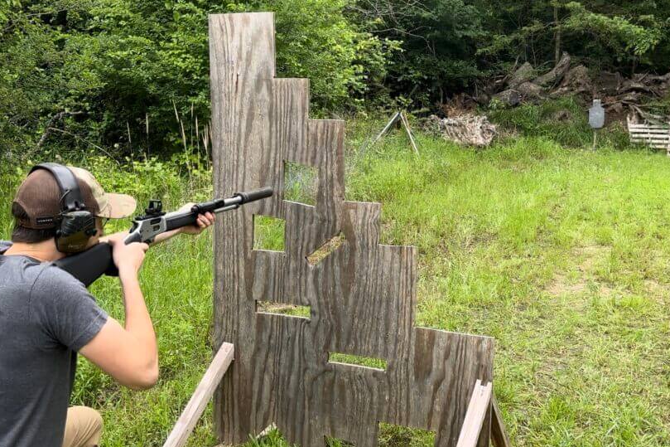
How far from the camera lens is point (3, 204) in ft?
18.6

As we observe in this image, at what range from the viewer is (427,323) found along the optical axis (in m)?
4.53

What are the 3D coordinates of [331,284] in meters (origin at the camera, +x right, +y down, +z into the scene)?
(-0.01, 0.26, 2.86)

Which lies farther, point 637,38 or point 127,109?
point 637,38

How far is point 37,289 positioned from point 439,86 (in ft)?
53.5

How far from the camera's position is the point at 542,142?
42.1 ft

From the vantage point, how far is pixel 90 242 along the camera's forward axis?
77.1 inches

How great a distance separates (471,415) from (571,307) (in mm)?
2634

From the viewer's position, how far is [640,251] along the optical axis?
5809 mm

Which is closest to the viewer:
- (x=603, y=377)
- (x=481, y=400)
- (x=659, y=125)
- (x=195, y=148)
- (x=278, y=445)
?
(x=481, y=400)

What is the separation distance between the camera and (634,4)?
16249 millimetres

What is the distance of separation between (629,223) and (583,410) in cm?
364

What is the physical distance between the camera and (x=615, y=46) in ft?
53.5

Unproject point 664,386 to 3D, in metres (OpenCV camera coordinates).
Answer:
(1.84, 0.91, 3.75)

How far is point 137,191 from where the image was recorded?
6.64 metres

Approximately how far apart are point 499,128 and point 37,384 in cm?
1312

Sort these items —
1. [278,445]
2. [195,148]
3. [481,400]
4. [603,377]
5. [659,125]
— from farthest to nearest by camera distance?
[659,125] > [195,148] > [603,377] > [278,445] > [481,400]

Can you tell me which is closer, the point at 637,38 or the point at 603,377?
the point at 603,377

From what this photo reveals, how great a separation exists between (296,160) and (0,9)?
440cm

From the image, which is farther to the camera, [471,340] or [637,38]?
[637,38]

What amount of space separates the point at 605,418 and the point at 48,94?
19.0ft

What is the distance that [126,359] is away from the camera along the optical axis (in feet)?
5.77

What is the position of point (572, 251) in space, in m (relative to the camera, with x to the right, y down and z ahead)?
(2.13, 0.25, 6.04)
